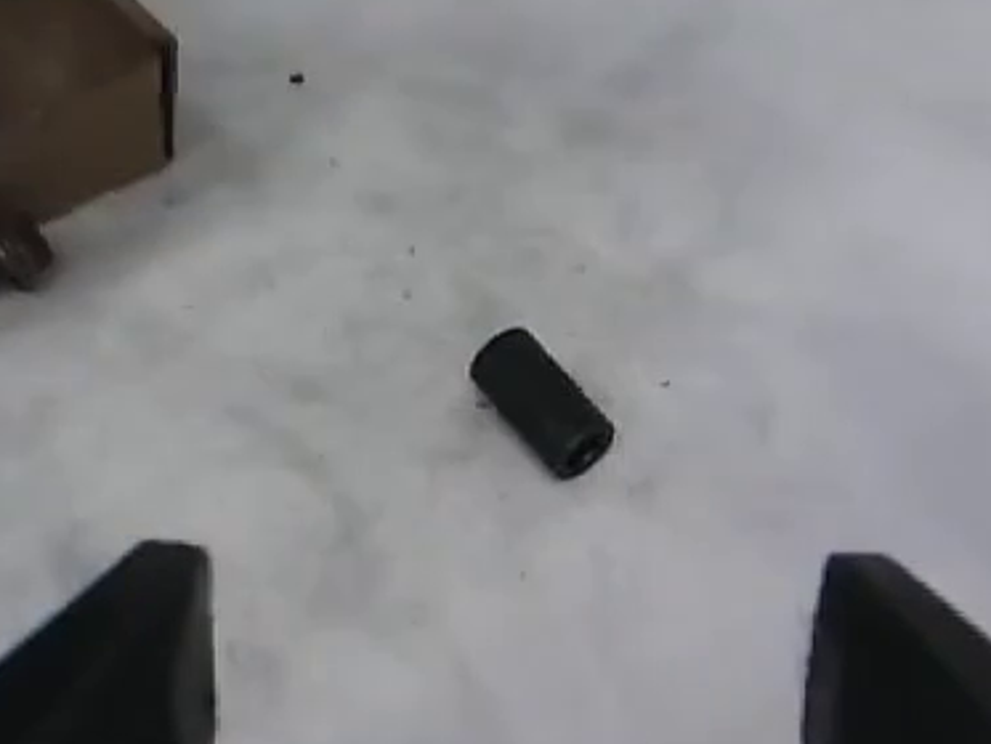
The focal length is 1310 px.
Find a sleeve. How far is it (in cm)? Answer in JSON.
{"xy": [543, 402], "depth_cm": 30.0}
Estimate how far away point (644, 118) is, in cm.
39.2
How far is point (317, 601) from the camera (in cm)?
27.3
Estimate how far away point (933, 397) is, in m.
0.33
